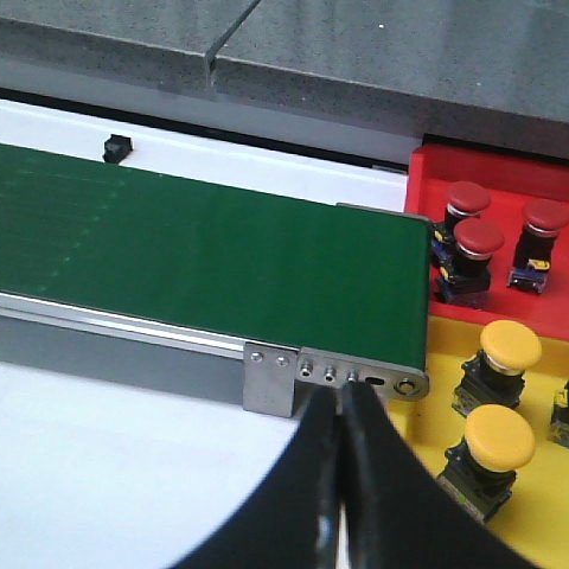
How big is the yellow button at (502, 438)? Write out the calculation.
Physical size: about 3.6 cm
Endpoints: (465, 438), (534, 438)
Apparent size = 534 - 465 = 69 px
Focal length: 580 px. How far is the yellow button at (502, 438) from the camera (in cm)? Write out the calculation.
Distance = focal length * physical size / apparent size = 580 * 3.6 / 69 = 30.3 cm
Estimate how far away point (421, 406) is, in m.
0.412
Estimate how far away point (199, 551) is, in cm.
6.4
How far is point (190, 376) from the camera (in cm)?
41.1
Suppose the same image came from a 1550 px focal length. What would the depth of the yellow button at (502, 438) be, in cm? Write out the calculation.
Distance = focal length * physical size / apparent size = 1550 * 3.6 / 69 = 80.9 cm
